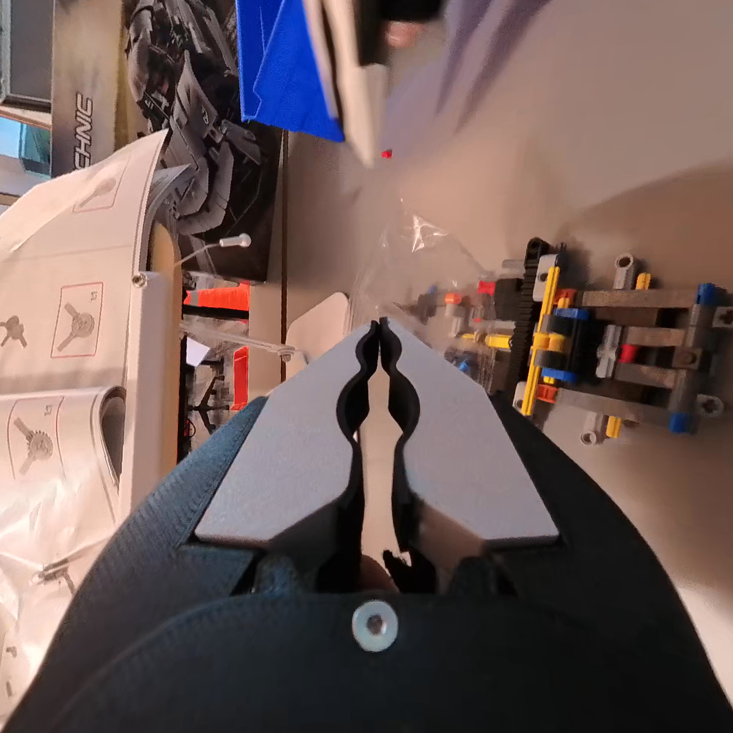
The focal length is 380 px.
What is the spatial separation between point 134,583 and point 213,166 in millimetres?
590

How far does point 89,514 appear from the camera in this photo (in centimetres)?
28.3

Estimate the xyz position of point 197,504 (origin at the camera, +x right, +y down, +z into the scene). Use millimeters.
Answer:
(-31, 25, 70)

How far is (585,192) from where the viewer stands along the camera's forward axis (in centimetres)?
18.6

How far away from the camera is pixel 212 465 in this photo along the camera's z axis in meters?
0.078

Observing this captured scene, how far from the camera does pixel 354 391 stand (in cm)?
10.1

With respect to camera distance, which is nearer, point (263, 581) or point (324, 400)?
point (263, 581)

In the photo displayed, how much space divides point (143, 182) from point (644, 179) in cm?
37.4

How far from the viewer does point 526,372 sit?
197 mm

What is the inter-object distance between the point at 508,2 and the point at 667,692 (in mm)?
329

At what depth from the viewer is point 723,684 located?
0.446 feet

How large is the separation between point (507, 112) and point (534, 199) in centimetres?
6.5

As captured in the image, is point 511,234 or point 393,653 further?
point 511,234

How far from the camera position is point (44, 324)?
12.95 inches

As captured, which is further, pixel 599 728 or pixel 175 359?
pixel 175 359

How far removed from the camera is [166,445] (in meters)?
0.303

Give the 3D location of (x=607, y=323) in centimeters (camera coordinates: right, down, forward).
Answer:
(11.1, -2.0, 17.0)

